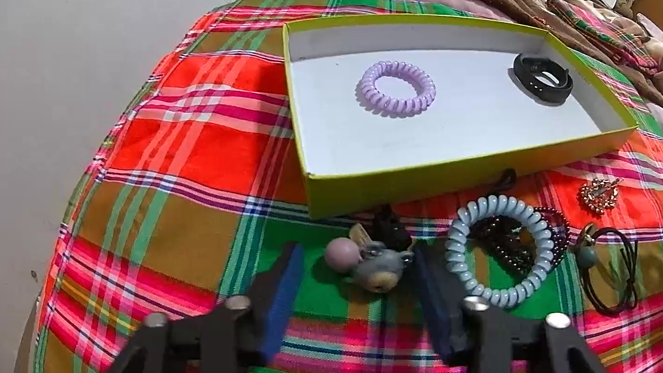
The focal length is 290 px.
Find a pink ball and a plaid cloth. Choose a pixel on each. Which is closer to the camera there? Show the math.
Pink ball: at (342, 255), depth ≈ 11.2 cm
Plaid cloth: at (182, 142), depth ≈ 15.2 cm
Comparison: 11.2 < 15.2
Closer to the camera: pink ball
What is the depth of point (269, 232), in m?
0.13
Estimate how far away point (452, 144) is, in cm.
16.5
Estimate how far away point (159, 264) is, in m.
0.11
